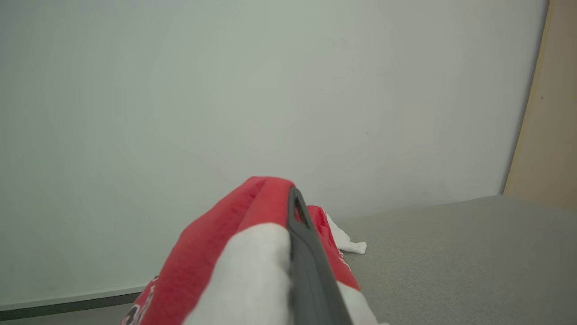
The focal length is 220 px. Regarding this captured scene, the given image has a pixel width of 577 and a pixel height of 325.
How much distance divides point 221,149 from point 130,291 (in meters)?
0.566

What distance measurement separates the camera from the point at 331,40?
0.658 metres

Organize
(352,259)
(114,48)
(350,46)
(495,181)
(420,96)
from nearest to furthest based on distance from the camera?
(352,259), (114,48), (350,46), (420,96), (495,181)

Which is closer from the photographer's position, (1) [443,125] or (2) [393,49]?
(2) [393,49]

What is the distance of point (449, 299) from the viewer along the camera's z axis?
312mm

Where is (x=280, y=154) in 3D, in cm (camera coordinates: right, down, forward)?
(-2.3, -8.4, 72.2)

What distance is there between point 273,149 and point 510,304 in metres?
0.621

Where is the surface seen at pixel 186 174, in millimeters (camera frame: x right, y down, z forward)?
(-307, -18, 666)

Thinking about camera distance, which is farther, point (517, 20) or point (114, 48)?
point (517, 20)

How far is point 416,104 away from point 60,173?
45.07 inches

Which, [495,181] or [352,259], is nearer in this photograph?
[352,259]

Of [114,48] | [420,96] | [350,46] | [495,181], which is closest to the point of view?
[114,48]

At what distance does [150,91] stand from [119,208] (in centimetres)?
35.3

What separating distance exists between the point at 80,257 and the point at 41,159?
1.023ft

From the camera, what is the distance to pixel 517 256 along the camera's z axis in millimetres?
385

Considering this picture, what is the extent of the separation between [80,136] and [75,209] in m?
0.213

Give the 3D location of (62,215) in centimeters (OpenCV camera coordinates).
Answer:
(-64.8, 10.0, 60.6)

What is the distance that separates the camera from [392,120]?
30.97 inches

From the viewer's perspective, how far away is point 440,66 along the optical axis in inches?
30.30

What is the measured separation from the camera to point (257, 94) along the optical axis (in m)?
0.652

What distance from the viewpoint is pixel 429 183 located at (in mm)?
917

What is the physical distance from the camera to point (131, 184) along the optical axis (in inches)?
24.97

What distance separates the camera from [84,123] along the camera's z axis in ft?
1.847
